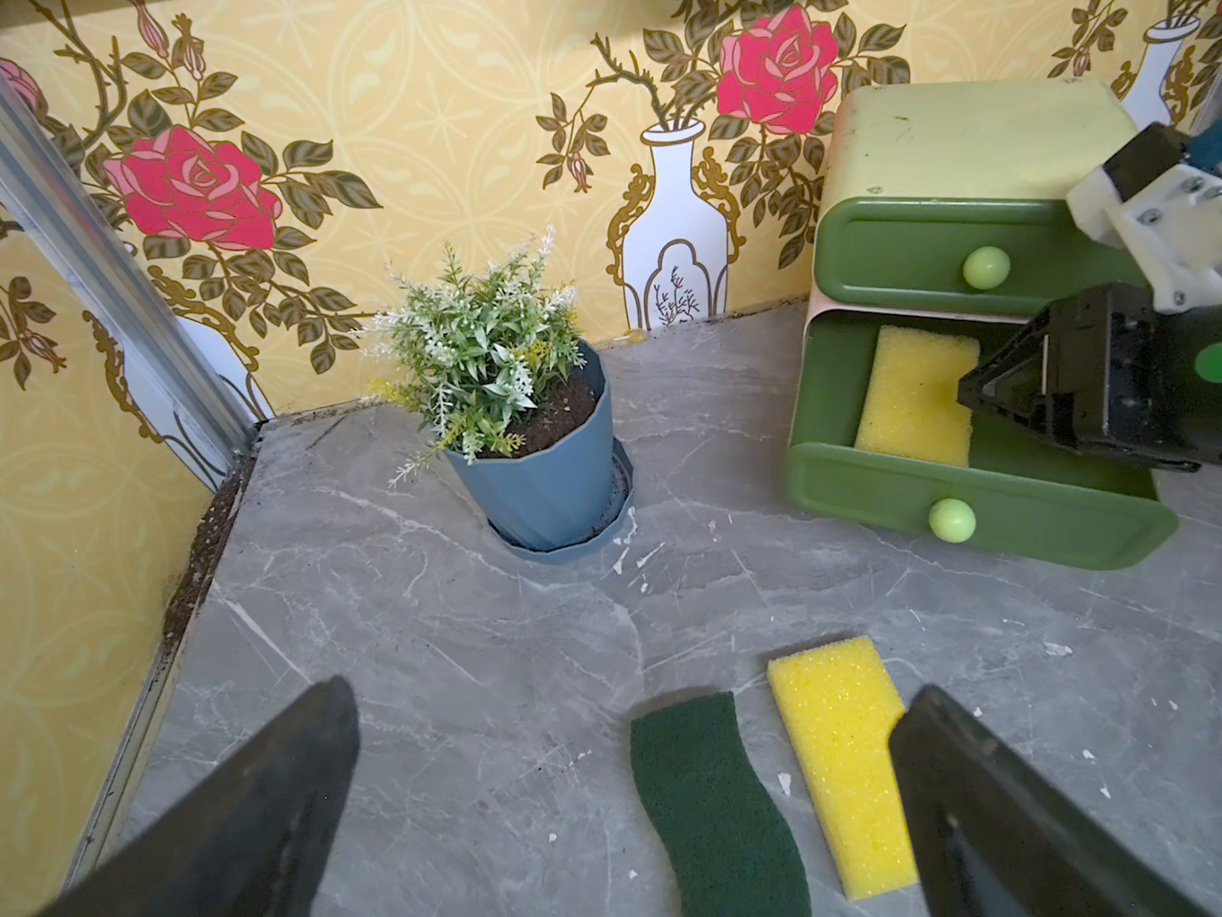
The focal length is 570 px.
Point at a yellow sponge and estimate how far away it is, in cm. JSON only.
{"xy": [838, 700], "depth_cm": 34.4}
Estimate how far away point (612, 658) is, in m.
0.400
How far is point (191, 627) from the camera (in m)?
0.462
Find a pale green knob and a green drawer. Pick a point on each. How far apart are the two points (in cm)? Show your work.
Pale green knob: at (950, 513), depth ≈ 30.9 cm
Green drawer: at (894, 246), depth ≈ 32.8 cm
Offset across the image ≈ 14.3 cm
Depth offset = 32.8 − 30.9 = 1.9 cm
Total distance = √(offset across the image² + depth offset²) = √(14.3² + 1.9²) = 14.4 cm
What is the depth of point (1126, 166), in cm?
24.4
